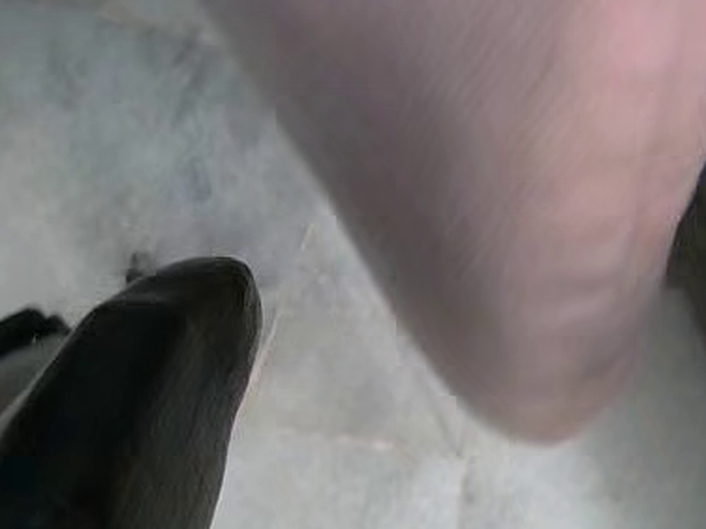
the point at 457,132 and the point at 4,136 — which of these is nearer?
the point at 457,132

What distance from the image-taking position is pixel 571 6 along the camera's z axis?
0.076 meters

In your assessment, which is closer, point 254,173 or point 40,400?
point 40,400

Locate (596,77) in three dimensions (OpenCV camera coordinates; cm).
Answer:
(2.6, -2.0, 7.9)

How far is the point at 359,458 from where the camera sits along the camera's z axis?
667 millimetres

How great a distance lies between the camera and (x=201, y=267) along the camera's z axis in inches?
3.63

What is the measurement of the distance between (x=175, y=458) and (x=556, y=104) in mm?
54

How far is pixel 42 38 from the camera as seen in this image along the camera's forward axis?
1.953ft

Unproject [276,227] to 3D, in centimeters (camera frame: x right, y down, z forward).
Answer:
(-6.2, -3.1, 62.6)

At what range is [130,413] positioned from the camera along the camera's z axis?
0.212 feet

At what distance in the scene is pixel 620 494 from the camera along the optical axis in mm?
698

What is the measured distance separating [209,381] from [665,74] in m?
0.059

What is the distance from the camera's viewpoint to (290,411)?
646 mm

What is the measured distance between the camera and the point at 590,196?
8.7cm

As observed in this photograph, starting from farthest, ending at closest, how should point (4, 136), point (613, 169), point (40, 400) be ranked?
point (4, 136) > point (613, 169) > point (40, 400)

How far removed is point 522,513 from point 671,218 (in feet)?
2.140

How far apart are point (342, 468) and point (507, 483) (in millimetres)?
155

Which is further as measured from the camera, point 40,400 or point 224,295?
point 224,295

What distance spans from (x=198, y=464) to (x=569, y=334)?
53 millimetres

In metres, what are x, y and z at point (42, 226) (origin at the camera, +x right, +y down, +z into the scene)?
(-0.246, -0.031, 0.610)

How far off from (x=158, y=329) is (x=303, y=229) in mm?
555

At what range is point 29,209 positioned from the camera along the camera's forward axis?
608mm

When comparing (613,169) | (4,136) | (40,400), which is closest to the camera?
(40,400)
